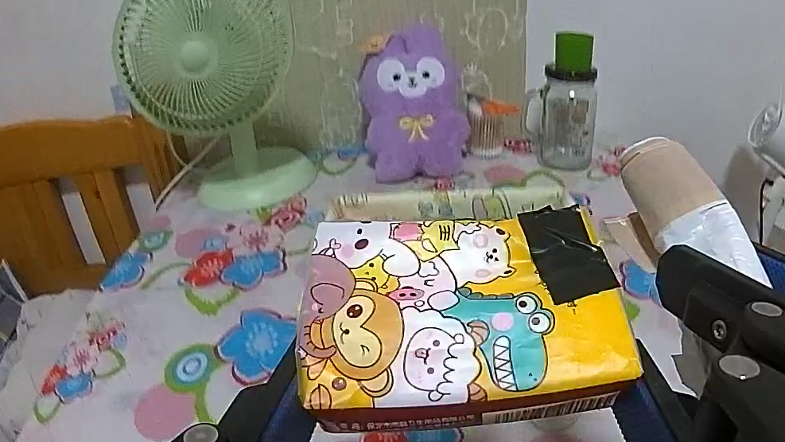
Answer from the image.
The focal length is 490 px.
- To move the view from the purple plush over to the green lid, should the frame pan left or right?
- right
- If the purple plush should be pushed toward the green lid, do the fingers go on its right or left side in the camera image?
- left
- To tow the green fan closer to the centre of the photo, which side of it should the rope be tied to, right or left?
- right
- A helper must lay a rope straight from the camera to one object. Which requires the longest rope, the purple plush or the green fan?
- the purple plush
